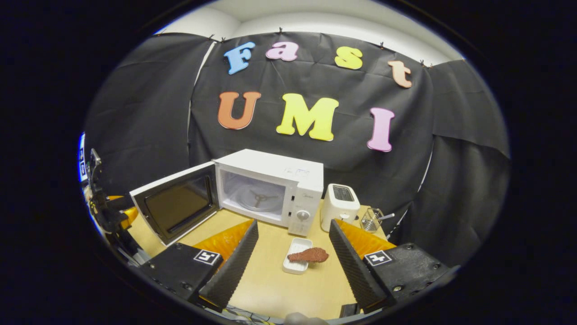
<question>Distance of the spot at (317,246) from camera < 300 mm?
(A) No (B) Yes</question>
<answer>A</answer>
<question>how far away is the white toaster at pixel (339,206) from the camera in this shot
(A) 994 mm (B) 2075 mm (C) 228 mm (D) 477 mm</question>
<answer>D</answer>
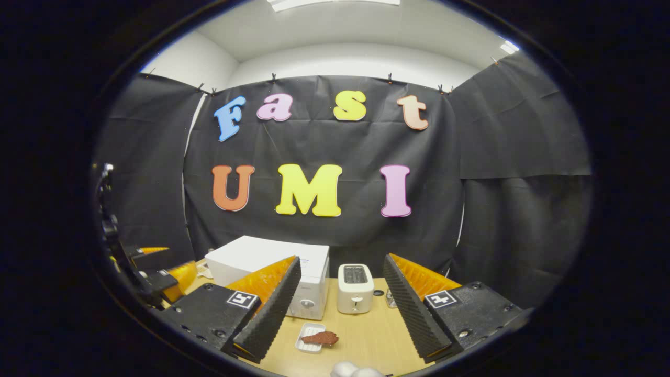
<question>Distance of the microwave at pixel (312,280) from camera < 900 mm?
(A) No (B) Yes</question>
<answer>B</answer>
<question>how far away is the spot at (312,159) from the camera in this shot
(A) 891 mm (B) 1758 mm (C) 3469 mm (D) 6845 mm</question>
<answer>A</answer>
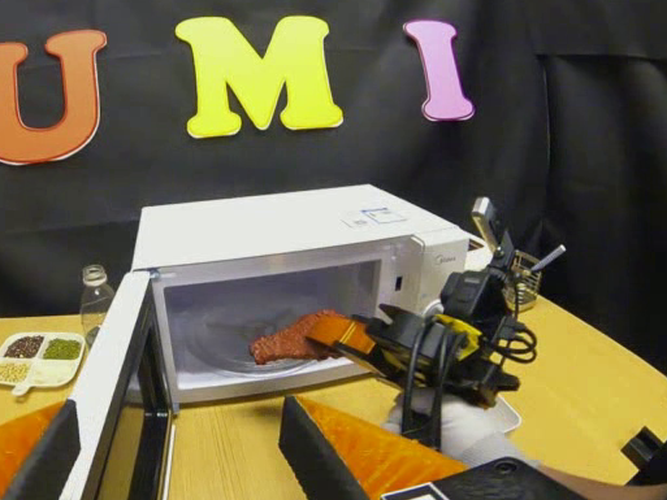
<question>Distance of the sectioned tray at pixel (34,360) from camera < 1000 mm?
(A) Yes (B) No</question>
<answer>A</answer>
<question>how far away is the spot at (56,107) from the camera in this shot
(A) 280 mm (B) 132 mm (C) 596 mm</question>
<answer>C</answer>
